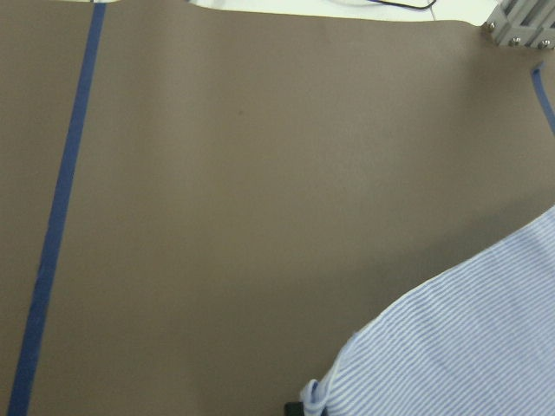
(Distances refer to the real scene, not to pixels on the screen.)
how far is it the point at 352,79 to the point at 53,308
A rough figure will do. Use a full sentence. Measured point to point, the point at 352,79 and the point at 53,308 are 28 cm apart.
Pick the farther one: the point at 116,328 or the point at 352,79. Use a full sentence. Of the point at 116,328 and the point at 352,79, the camera is farther from the point at 352,79.
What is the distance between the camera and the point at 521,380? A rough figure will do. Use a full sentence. The distance between the lens and the point at 521,380 is 24 cm.
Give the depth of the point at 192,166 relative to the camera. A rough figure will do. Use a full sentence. Seen from the camera, the point at 192,166 lies at a depth of 29 cm.
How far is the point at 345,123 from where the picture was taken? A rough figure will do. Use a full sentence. The distance from the camera to the point at 345,123 is 33 cm.
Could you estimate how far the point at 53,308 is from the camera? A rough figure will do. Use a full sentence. Relative to the camera, the point at 53,308 sits at a depth of 23 cm.
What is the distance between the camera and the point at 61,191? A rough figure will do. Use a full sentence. From the lens, the point at 61,191 is about 27 cm away.
